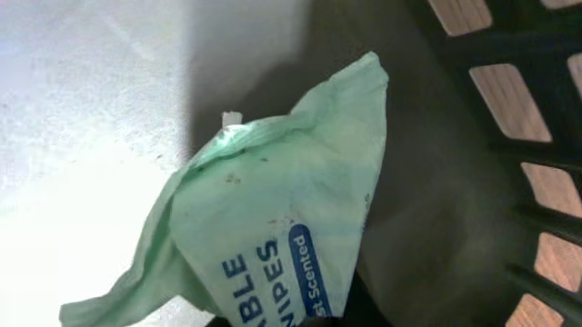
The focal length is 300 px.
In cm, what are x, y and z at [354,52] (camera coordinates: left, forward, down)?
(-2.5, 12.3, -4.7)

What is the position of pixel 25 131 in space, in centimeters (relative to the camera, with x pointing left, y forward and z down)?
(9.8, 10.7, -1.2)

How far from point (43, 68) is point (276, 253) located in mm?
105

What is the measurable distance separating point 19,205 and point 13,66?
52 millimetres

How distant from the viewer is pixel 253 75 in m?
0.118

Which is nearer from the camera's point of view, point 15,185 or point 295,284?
point 295,284

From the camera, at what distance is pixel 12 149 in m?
0.107

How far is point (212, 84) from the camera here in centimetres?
11.6

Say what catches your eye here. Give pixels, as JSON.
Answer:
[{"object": "pale green soft-film wipes packet", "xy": [283, 200]}, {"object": "blue oval label", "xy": [305, 267]}]

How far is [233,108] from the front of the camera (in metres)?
0.119

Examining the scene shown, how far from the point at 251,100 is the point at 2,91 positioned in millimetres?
87

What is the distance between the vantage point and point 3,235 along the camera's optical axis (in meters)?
0.114

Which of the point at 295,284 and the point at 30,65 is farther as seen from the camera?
the point at 30,65

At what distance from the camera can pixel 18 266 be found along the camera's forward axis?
0.387ft

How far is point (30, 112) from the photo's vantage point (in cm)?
10.6

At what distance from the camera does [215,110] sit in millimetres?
118
